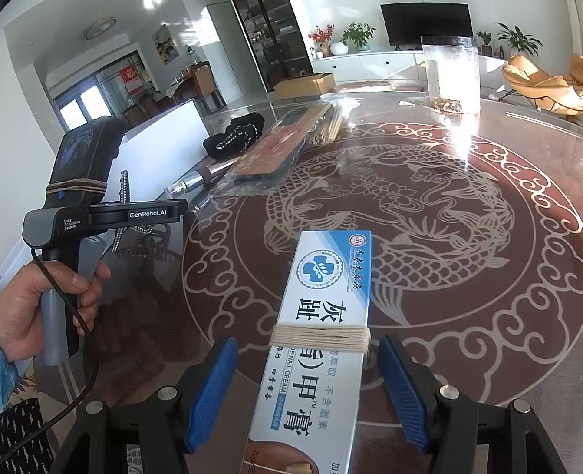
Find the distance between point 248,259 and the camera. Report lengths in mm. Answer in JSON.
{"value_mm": 196}
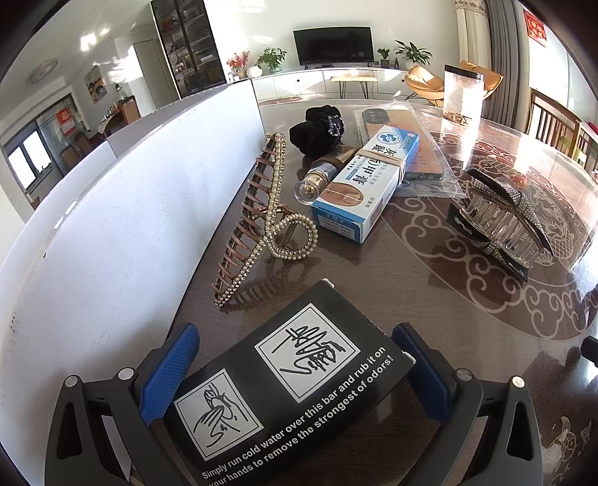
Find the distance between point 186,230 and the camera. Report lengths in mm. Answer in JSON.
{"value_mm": 155}
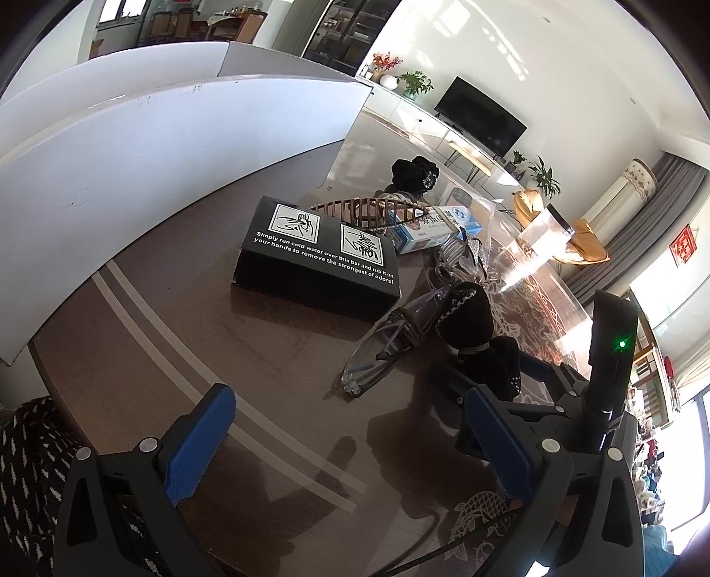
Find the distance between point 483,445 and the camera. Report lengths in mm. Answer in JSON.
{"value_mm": 87}
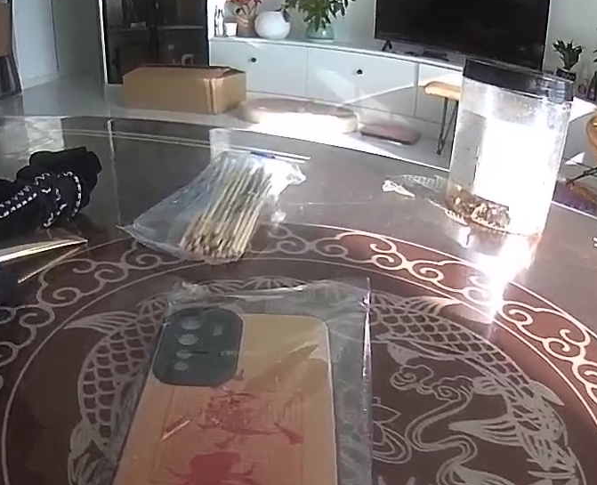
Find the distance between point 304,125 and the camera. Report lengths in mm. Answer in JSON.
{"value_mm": 2672}
